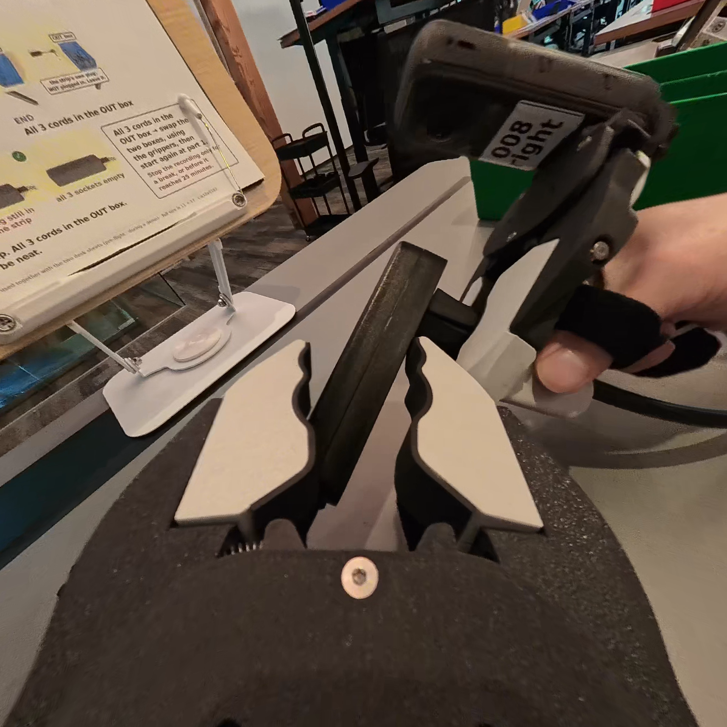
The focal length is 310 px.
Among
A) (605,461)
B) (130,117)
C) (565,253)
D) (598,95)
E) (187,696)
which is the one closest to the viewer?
(187,696)

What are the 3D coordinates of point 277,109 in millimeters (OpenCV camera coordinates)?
(-1179, -3489, 4191)

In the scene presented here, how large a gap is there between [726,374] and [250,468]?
0.889 ft

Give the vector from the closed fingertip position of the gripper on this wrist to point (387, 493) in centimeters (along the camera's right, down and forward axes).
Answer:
(1.6, 9.0, 4.8)

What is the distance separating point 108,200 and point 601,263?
0.323 m

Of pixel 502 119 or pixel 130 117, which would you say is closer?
pixel 502 119

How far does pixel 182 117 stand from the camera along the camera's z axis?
0.875ft

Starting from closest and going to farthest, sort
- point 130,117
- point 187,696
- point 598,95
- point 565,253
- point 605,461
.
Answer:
point 187,696
point 565,253
point 598,95
point 605,461
point 130,117

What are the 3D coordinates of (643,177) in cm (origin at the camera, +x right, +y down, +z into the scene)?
(10.1, -6.7, 11.0)

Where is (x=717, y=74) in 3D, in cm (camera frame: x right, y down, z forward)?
(39.2, -32.0, 33.7)

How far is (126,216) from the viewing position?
24.3 cm

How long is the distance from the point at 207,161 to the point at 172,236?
8.5cm

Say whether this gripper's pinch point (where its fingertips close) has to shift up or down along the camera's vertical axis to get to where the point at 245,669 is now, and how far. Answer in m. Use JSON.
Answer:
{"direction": "down", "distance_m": 0.049}

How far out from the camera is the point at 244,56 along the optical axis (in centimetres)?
219.4

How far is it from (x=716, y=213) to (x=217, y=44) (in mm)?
3257

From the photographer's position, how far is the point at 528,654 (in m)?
0.042

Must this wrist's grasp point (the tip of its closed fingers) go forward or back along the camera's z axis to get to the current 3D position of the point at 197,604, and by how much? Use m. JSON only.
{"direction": "back", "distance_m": 0.098}

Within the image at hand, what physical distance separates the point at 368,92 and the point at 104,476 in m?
2.981

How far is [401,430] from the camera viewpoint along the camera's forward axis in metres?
0.221

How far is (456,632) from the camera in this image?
0.044 m

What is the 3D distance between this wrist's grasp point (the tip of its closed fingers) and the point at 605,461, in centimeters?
15.2

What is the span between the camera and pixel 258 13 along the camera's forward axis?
3.739 m

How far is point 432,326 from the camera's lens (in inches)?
5.75

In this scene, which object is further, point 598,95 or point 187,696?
point 598,95

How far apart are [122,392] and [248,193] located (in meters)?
0.273

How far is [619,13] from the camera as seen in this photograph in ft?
12.861

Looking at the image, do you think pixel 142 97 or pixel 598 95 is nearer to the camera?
pixel 598 95
